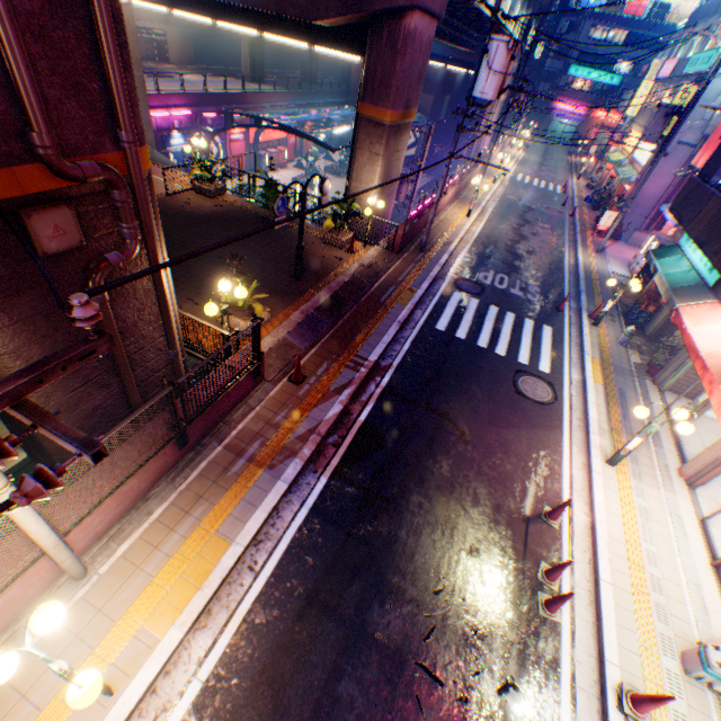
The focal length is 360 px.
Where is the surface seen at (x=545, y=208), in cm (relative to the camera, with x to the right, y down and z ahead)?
(1430, -1169, 2781)

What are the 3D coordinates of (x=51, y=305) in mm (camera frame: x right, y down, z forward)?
(-4507, -796, 5254)

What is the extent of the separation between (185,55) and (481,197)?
161 feet

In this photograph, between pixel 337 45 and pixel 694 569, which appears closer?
pixel 694 569

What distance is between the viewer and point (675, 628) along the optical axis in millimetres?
6609

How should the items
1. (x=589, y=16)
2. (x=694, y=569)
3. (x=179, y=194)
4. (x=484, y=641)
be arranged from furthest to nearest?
(x=589, y=16) > (x=179, y=194) > (x=694, y=569) > (x=484, y=641)

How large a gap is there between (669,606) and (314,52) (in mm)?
71018

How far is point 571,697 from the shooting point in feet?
18.9

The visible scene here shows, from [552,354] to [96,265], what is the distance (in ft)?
43.7

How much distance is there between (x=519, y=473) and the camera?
8820 mm

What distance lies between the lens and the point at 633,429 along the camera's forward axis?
10.4 meters

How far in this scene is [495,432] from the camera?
969 cm

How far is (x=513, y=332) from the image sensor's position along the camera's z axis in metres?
13.6

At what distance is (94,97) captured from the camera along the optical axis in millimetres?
4637

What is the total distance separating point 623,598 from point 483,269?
1381cm

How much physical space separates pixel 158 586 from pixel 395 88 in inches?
629

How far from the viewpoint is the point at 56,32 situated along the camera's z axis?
13.3 ft

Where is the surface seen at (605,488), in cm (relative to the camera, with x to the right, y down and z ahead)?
(590, 308, 869)

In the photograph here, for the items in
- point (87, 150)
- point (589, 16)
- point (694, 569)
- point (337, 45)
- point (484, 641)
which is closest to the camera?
point (87, 150)

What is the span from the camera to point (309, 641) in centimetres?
569

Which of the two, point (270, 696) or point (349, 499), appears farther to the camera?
point (349, 499)

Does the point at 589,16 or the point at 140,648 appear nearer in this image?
the point at 140,648

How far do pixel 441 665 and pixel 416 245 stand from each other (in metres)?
15.9
